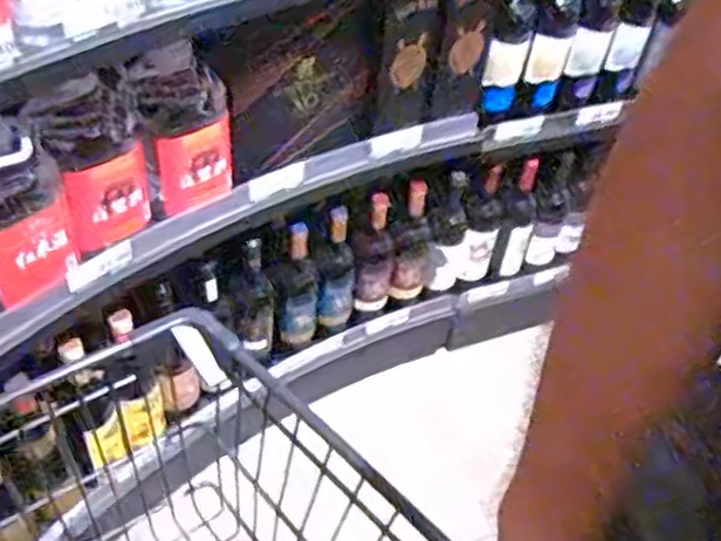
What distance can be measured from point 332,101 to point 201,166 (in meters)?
0.204

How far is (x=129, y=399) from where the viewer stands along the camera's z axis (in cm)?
108.6

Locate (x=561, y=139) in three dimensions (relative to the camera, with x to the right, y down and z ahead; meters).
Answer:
(0.337, -0.219, 1.302)

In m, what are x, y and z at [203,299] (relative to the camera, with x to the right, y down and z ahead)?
(-0.227, 0.041, 1.106)

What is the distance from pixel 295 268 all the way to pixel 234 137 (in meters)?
0.270

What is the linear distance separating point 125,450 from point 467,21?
0.769 m

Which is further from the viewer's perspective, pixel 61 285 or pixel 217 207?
pixel 217 207

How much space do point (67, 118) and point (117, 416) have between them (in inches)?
18.27

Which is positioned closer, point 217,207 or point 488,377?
point 217,207

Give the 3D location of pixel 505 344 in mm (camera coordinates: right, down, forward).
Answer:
(288, 148, 1541)

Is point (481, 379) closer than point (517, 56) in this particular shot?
No

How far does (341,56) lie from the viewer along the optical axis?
1.007 metres

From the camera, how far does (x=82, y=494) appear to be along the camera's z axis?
1045mm

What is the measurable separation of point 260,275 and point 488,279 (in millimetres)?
478

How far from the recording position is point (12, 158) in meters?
0.760

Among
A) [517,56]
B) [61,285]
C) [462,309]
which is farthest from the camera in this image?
[462,309]

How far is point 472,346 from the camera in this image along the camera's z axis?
1.516 meters

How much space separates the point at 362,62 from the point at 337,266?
0.345 metres

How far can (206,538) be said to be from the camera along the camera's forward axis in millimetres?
781

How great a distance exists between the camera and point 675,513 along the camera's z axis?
0.438 m

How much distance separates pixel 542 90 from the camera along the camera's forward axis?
1.223m

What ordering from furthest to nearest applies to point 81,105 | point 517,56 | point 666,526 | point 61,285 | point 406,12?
point 517,56
point 406,12
point 61,285
point 81,105
point 666,526

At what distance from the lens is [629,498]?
44.4 cm
